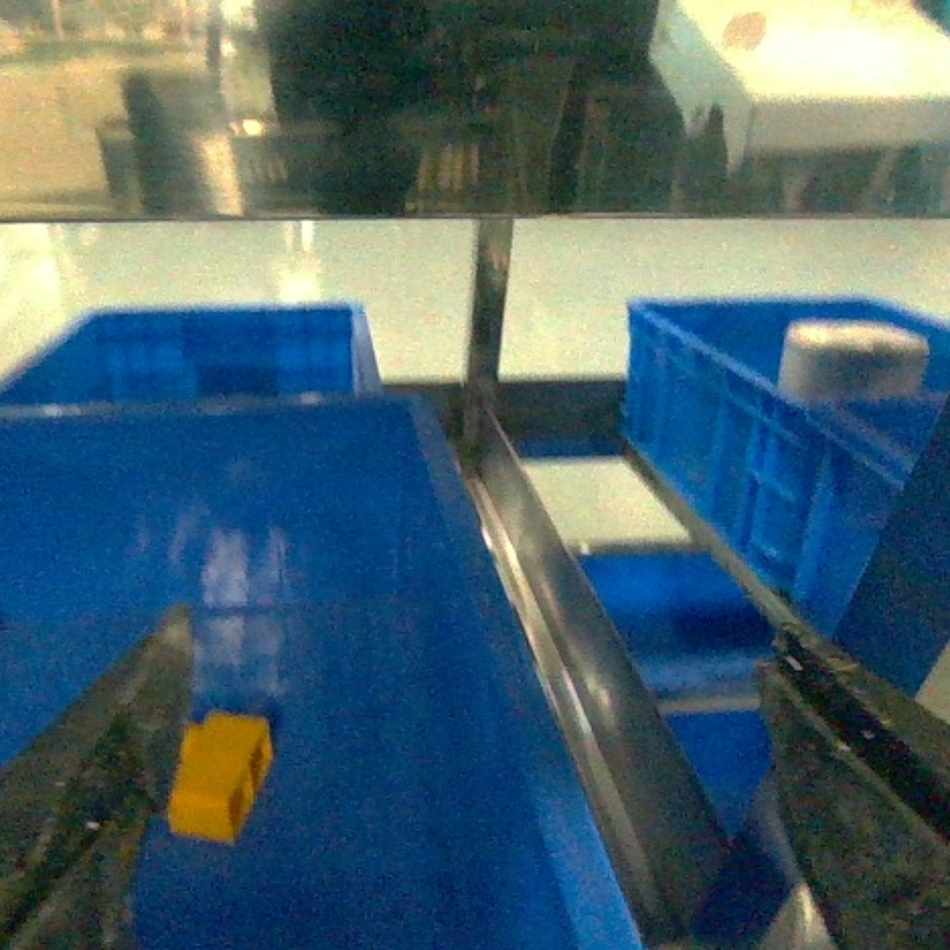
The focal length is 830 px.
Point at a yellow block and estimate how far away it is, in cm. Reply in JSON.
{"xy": [225, 762], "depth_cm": 45.5}
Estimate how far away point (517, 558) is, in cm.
72.6
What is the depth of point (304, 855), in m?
0.437
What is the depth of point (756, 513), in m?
0.674
